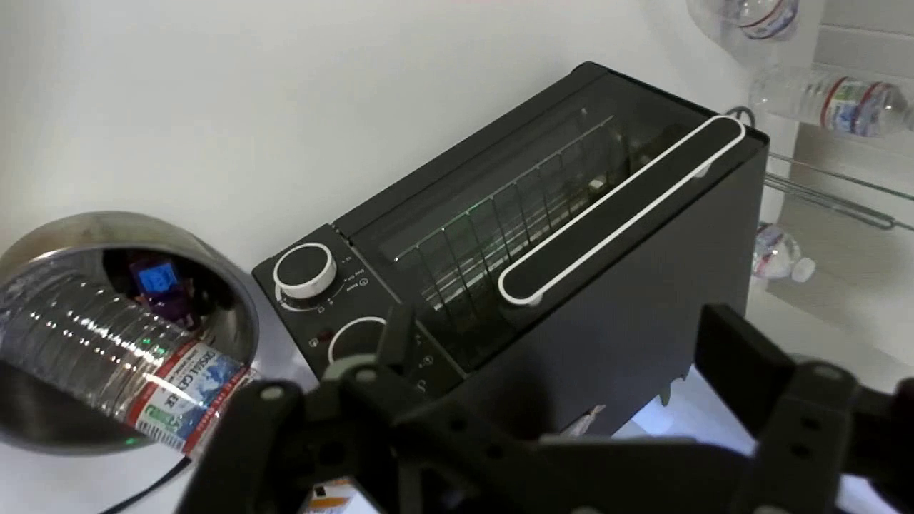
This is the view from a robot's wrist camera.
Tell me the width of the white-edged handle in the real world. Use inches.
1.0
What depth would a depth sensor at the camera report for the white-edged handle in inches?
13.6
